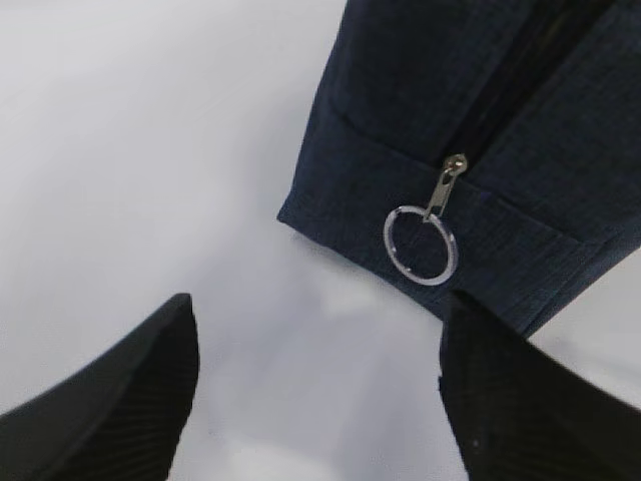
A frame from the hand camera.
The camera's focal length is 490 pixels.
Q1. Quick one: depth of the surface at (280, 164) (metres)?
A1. 0.279 metres

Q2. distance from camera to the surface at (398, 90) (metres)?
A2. 0.141 metres

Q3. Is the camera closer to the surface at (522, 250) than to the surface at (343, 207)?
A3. Yes

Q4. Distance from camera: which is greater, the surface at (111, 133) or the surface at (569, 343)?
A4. The surface at (111, 133)

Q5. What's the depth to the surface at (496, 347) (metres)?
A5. 0.091 metres

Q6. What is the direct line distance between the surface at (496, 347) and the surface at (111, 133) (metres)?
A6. 0.260 metres

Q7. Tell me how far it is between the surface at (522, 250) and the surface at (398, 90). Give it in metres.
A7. 0.069 metres

